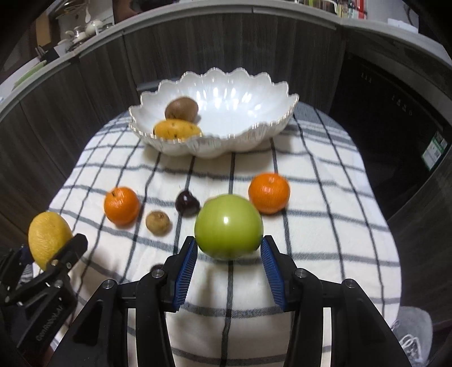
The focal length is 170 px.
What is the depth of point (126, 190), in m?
0.182
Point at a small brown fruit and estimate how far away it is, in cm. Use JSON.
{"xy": [157, 221], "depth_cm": 17.2}
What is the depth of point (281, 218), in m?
0.193
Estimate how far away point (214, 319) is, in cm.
13.1
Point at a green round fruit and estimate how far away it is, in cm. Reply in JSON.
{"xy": [228, 226], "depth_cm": 9.8}
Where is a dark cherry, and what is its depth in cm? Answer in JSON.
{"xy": [187, 204], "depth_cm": 18.7}
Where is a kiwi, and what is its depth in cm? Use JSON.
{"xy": [182, 108], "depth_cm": 26.2}
